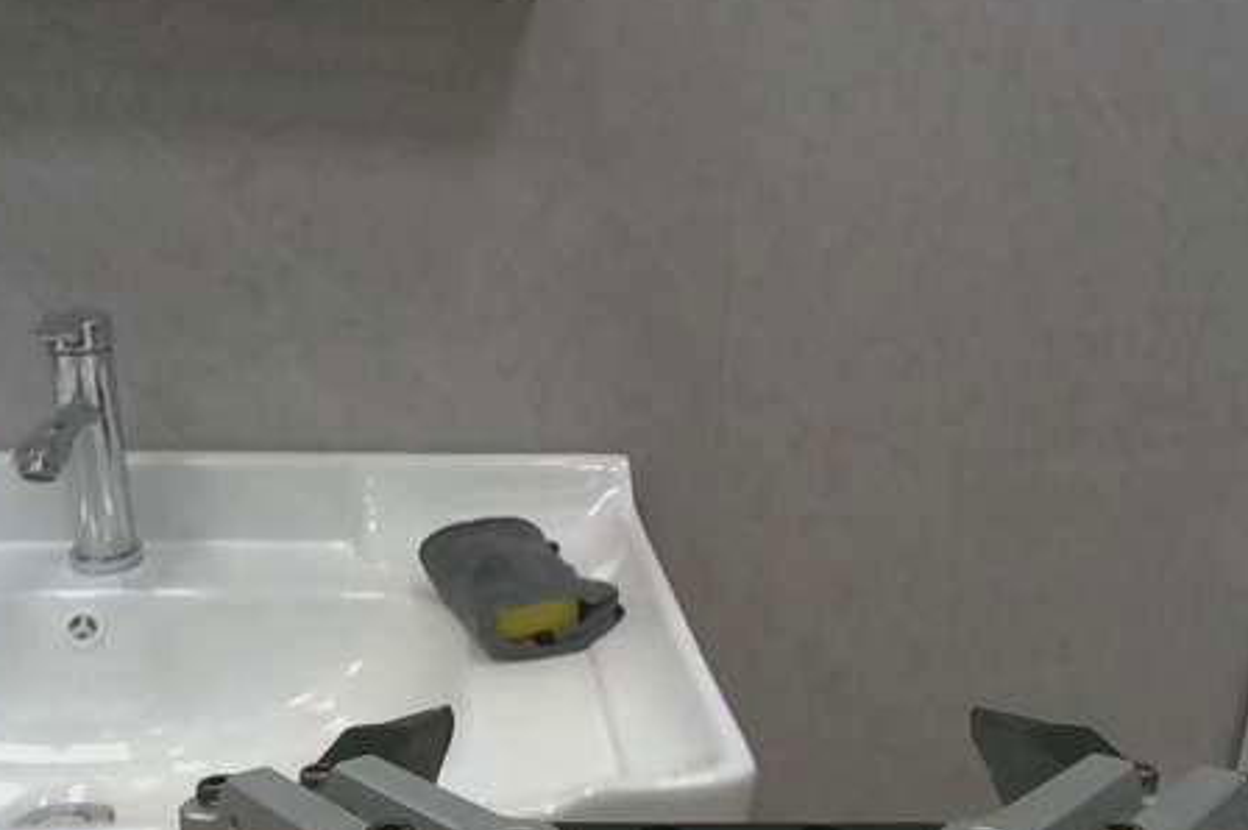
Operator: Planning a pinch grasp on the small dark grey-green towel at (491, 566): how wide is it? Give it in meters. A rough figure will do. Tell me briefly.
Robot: The small dark grey-green towel at (491, 566): about 0.08 meters.
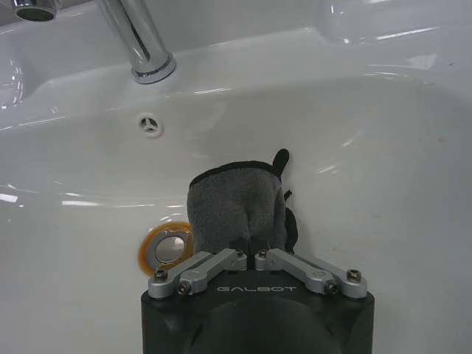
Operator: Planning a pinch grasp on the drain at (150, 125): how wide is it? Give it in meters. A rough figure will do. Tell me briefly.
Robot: The drain at (150, 125): about 0.03 meters.
